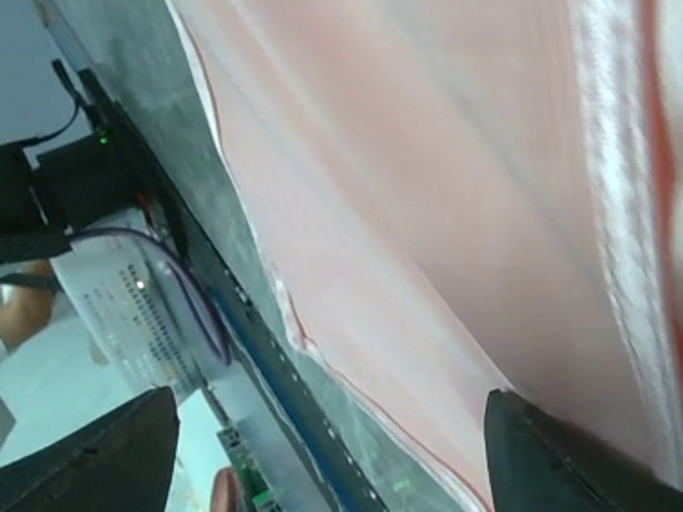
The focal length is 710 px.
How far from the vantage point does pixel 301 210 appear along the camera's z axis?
21.9cm

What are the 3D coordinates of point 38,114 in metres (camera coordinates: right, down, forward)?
(-0.336, -0.156, 0.810)

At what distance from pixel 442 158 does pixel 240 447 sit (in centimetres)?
83.0

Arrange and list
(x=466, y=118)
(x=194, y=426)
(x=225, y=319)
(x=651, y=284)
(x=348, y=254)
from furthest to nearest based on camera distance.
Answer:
1. (x=194, y=426)
2. (x=225, y=319)
3. (x=348, y=254)
4. (x=466, y=118)
5. (x=651, y=284)

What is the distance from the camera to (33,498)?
8.7 centimetres

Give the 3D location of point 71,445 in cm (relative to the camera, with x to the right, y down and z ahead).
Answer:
(-4.1, 2.9, 10.7)

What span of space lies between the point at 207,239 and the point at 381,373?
238 millimetres

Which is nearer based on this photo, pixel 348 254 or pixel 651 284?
pixel 651 284

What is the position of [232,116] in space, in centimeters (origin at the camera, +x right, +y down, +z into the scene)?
(-3.6, -4.5, 23.9)

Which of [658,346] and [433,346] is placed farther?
[433,346]

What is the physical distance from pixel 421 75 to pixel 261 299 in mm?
250

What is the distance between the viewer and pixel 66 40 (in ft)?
2.17

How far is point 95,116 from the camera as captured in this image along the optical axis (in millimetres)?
580

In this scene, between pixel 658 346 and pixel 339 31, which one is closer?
pixel 658 346

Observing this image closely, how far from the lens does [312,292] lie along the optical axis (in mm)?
249

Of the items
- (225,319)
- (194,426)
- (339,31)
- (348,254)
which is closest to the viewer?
(339,31)

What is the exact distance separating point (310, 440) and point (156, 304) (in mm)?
673

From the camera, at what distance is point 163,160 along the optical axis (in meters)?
0.45

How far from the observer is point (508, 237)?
4.65 inches

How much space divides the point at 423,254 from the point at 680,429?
70mm

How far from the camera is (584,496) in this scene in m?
0.09

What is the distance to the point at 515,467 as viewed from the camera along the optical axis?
0.12 meters
